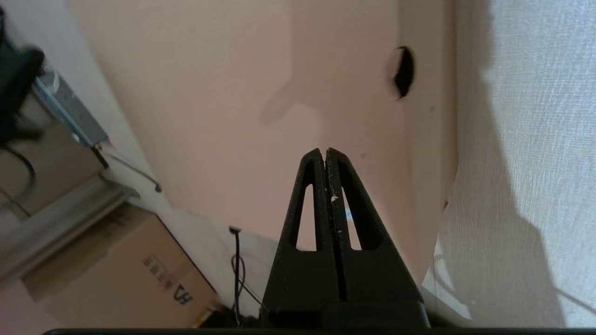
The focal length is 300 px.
Find how much deeper the spot at x=114, y=285 is than the spot at x=198, y=101 in this image.
Answer: by 28.8 in
What's the depth to the spot at x=118, y=267?
Answer: Roughly 39.4 in from the viewpoint.
How far from the camera would you say the spot at x=492, y=70 is?
Answer: 9.7 in from the camera.
Tell me how far into the scene the spot at x=554, y=27 sits, measured from the camera.
Answer: Depth: 8.2 in.
Distance, the spot at x=492, y=200 to the spot at x=492, y=70?
Answer: Best guess: 5.9 in.
What distance is the spot at x=492, y=200 from the camera at?
Answer: It's about 12.7 in away.
